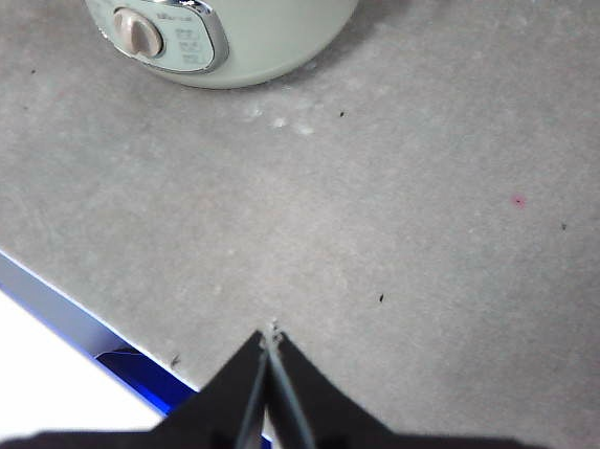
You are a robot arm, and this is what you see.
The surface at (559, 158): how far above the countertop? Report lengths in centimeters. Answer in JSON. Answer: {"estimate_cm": 0.0}
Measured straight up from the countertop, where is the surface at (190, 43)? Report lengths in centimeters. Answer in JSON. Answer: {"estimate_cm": 7.9}
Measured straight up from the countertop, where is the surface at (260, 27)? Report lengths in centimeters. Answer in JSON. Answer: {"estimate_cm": 7.8}
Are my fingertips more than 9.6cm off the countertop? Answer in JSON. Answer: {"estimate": true}
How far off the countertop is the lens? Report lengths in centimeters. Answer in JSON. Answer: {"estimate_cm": 35.3}
